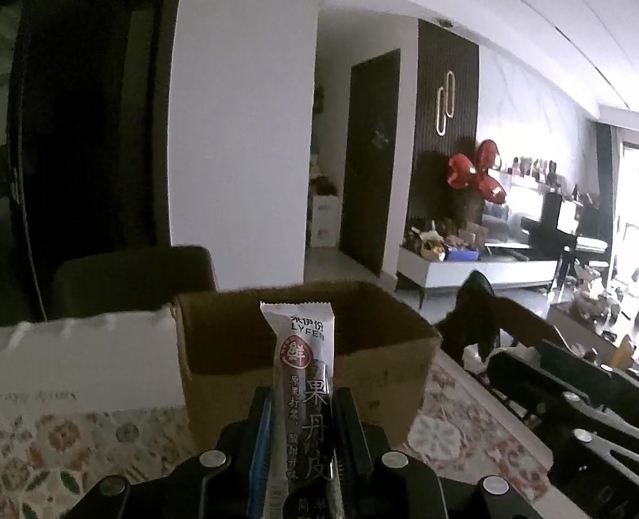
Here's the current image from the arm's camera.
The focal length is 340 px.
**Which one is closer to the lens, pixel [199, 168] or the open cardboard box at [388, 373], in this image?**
The open cardboard box at [388, 373].

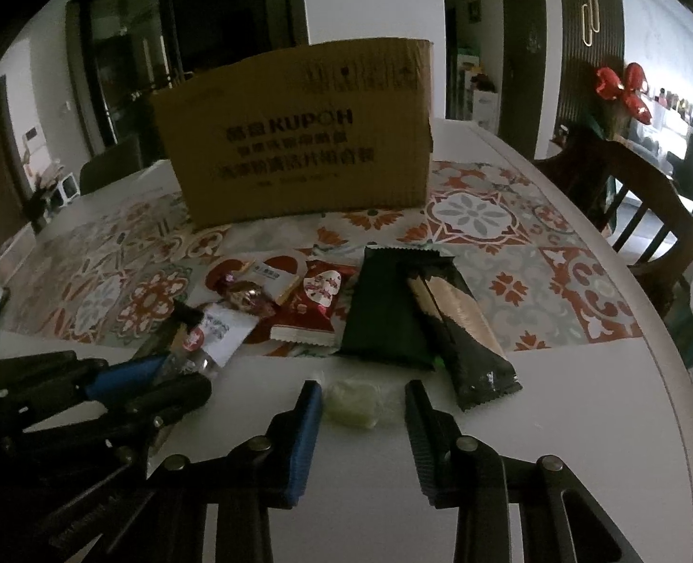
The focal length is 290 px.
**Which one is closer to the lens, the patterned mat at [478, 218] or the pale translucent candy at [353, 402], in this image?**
The pale translucent candy.

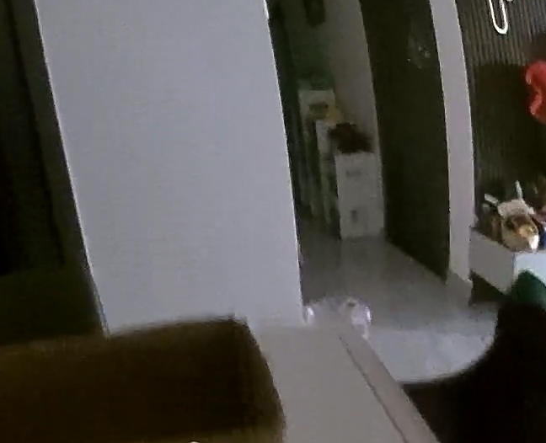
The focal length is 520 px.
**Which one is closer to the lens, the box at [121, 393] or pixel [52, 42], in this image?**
The box at [121, 393].

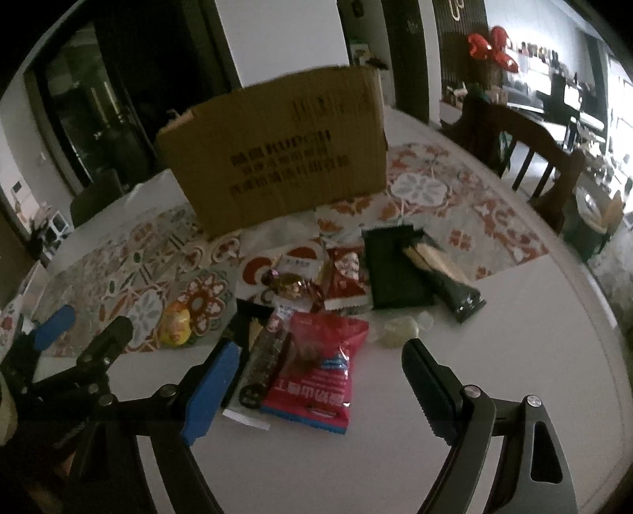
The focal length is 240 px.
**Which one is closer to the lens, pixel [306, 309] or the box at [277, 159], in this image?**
Pixel [306, 309].

